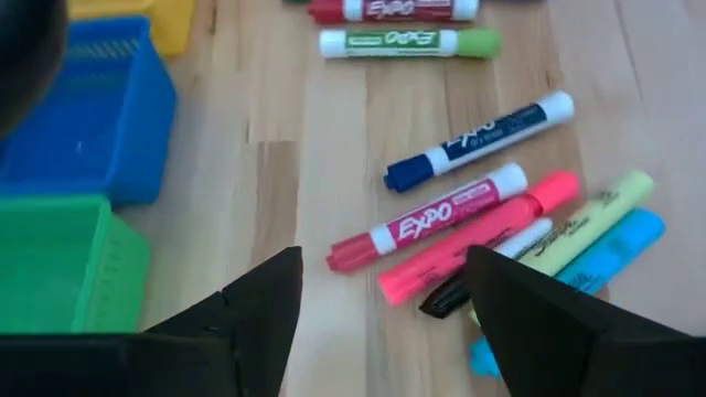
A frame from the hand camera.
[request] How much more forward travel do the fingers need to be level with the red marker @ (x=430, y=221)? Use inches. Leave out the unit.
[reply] 3.4
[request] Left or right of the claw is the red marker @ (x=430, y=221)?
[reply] right
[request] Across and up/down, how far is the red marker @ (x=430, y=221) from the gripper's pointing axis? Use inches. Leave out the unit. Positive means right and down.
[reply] 1.2, 0.9
